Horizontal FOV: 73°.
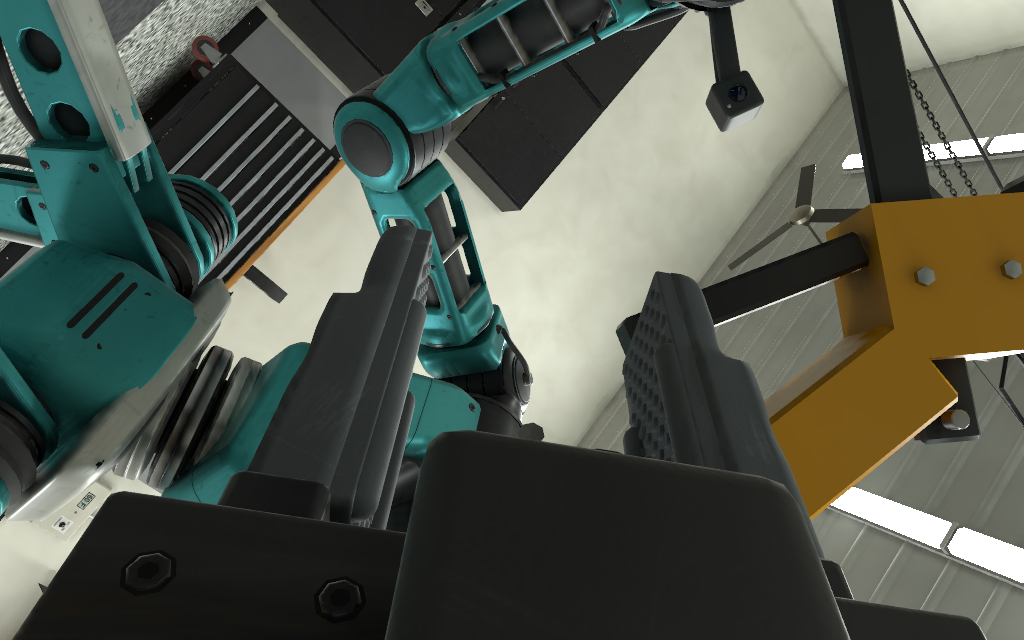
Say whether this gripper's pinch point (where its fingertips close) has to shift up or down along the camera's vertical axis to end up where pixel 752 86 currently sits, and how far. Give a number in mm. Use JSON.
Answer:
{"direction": "up", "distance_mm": 132}

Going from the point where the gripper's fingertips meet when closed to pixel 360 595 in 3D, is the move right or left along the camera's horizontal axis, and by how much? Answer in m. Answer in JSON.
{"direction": "left", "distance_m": 0.019}

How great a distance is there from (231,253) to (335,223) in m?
1.077

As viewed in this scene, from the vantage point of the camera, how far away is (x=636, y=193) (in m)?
6.077

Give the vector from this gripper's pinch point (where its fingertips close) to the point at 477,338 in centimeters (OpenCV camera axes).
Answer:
(-4.1, 2.3, 56.2)

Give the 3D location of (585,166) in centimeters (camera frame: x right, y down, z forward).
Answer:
(61.9, -129.3, 582.8)

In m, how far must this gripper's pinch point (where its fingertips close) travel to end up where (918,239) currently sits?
0.138

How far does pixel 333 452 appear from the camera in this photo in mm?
92

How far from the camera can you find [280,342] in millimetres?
4909

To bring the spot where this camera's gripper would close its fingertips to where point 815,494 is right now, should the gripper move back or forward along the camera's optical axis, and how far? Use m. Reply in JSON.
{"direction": "forward", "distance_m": 0.044}

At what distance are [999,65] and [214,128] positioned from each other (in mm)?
5937

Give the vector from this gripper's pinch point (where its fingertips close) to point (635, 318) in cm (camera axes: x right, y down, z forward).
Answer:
(3.4, 0.4, 5.8)

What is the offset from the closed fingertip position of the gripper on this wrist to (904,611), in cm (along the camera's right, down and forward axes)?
(3.8, 3.6, -8.2)

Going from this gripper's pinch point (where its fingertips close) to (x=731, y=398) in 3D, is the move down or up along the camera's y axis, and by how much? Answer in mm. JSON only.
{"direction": "down", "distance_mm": 17}

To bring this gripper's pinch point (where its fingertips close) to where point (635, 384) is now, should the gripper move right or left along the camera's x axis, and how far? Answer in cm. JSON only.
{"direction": "right", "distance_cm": 2.2}

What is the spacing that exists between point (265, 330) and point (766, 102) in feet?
16.408

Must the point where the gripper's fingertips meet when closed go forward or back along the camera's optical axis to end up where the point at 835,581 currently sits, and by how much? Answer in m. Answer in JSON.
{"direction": "back", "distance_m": 0.070}

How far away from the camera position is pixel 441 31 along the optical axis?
1.757ft

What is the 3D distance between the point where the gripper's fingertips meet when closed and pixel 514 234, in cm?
549.5

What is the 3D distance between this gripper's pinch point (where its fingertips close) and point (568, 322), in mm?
5776
